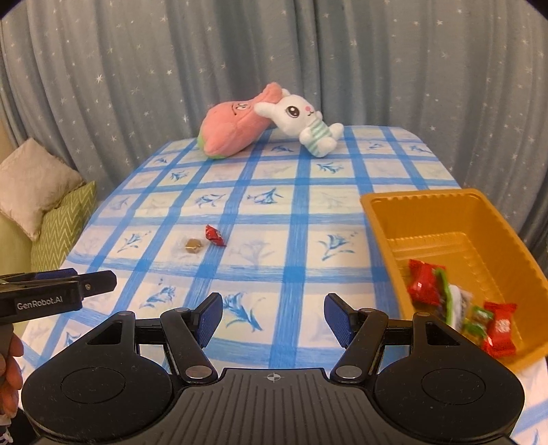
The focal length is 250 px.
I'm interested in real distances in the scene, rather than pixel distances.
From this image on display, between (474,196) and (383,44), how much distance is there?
564mm

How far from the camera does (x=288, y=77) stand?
61.1 centimetres

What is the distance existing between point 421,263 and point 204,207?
36.0 cm

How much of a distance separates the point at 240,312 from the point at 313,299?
0.284ft

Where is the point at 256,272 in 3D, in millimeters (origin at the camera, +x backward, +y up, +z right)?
(-333, -46, -21)

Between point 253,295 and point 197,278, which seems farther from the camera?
point 197,278

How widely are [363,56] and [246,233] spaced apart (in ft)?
1.99

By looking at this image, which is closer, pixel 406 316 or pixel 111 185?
pixel 406 316

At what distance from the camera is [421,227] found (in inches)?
12.94

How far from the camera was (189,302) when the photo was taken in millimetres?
308

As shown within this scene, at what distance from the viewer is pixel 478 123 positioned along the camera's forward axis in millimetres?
646

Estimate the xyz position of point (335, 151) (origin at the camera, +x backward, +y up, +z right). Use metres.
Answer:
(-0.563, 0.199, 0.146)

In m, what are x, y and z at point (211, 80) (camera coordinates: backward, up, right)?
(-0.688, 0.495, -0.193)

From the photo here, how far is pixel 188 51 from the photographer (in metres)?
0.61

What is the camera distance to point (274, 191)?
18.15 inches

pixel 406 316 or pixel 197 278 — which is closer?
pixel 406 316

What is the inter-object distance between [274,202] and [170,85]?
0.60 meters

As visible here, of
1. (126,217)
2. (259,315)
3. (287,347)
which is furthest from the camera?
(126,217)

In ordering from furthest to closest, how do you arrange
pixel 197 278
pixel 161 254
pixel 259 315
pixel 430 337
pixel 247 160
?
1. pixel 247 160
2. pixel 161 254
3. pixel 197 278
4. pixel 259 315
5. pixel 430 337

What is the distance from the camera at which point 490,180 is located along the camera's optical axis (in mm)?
763

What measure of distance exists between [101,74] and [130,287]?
83.3 cm

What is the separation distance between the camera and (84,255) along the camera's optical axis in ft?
1.32

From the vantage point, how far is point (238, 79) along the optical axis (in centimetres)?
71.9
